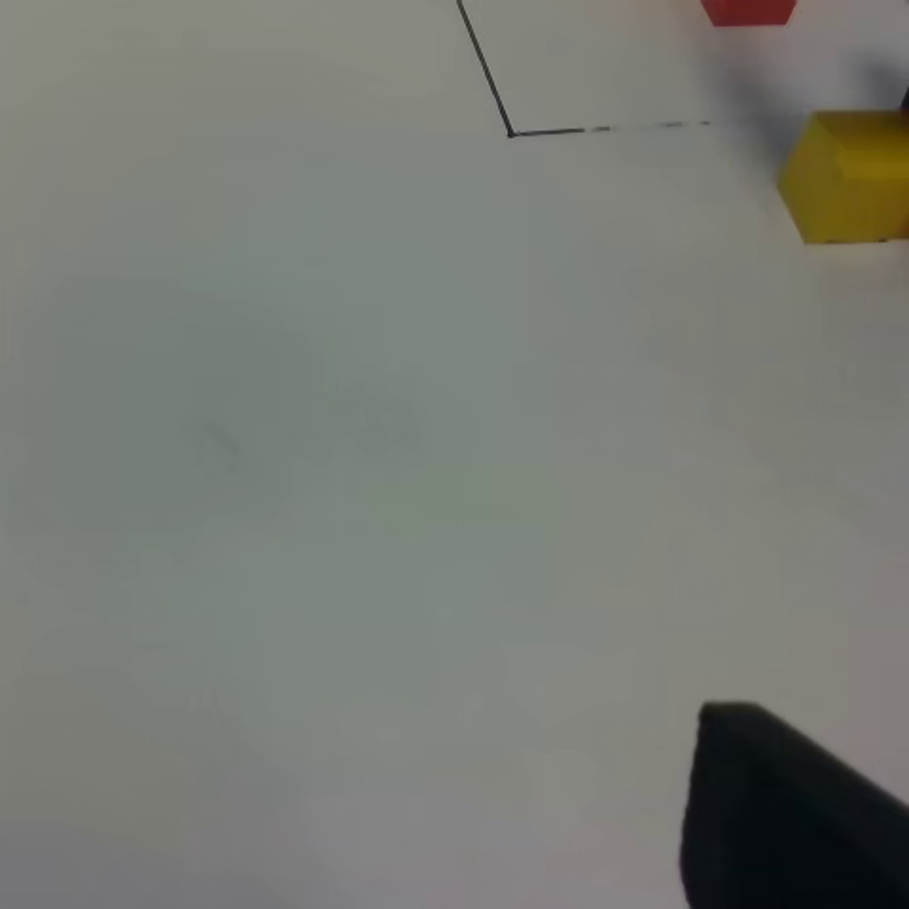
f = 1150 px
**How far forward along the gripper's pointing direction does the yellow block sit relative to the gripper's fingertips (mm)? Return JSON.**
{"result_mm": 369}

**How far left or right of the fingertips is the yellow block (mm)? Return JSON. Use signs: + is left.**
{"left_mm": -212}

